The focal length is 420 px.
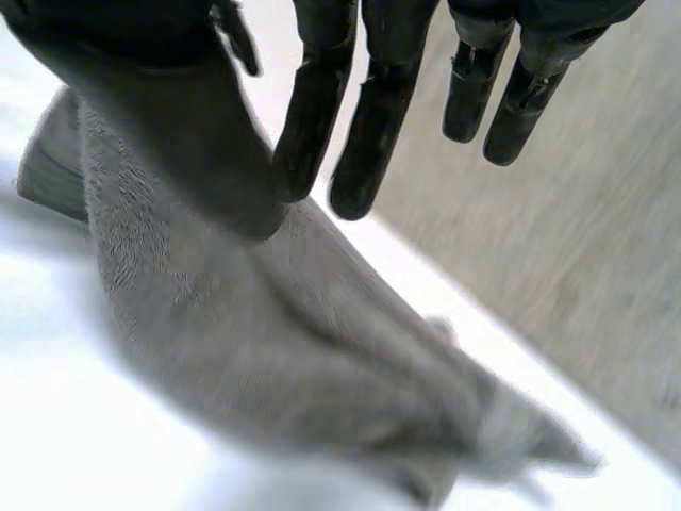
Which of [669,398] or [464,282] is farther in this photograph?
[464,282]

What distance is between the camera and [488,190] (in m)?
0.763

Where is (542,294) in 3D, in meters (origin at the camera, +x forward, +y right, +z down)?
(0.675, 0.332, 0.068)

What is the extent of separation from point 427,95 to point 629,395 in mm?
653

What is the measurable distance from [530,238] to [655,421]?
304 mm

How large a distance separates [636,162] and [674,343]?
0.841 feet

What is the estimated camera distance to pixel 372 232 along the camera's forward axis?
83.8cm

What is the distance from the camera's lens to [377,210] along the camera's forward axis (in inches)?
37.49

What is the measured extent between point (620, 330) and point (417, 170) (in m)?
0.468

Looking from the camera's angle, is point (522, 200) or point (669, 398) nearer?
point (669, 398)

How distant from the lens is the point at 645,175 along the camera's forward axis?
592 millimetres

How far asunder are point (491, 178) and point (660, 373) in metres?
0.392

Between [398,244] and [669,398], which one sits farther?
[398,244]

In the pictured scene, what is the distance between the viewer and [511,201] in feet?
2.392

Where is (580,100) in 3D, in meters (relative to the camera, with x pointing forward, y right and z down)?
(0.665, 0.390, -0.242)

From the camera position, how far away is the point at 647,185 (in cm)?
58.8

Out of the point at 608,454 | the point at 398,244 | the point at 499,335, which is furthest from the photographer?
the point at 398,244

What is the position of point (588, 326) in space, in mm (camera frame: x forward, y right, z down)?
(623, 377, 111)

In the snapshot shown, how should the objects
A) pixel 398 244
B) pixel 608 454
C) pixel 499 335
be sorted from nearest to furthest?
pixel 608 454, pixel 499 335, pixel 398 244

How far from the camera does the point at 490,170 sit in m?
0.765

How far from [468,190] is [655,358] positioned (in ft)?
1.290

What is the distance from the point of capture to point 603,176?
629 millimetres

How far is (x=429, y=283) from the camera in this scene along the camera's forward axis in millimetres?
729
